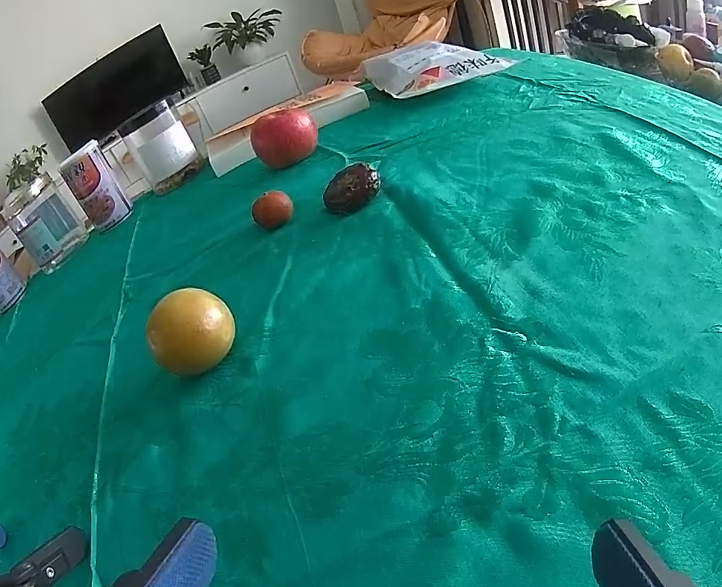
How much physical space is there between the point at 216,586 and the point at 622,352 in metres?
0.20

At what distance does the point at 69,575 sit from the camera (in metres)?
0.17

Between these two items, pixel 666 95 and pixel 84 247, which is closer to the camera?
pixel 666 95

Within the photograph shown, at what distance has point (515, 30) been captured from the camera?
1942mm

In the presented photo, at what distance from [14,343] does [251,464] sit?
44.2cm

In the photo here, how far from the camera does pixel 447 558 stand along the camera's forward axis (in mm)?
134

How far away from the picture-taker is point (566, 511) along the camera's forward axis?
13.3cm

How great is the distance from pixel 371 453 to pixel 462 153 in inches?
10.72

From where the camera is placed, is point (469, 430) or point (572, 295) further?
point (572, 295)

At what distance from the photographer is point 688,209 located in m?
0.23

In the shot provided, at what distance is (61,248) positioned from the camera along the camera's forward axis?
552 millimetres

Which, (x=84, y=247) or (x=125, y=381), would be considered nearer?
(x=125, y=381)

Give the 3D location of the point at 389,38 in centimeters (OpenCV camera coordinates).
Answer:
(10.8, -126.6, 199.3)

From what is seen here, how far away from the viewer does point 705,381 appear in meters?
0.15

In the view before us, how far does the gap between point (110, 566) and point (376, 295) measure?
0.20 metres

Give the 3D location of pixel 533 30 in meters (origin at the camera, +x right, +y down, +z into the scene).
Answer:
(0.765, -1.310, 1.828)

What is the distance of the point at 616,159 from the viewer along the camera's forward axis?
0.978 feet

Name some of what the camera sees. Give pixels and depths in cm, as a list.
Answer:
- flat white box [340,107]: 53.6 cm
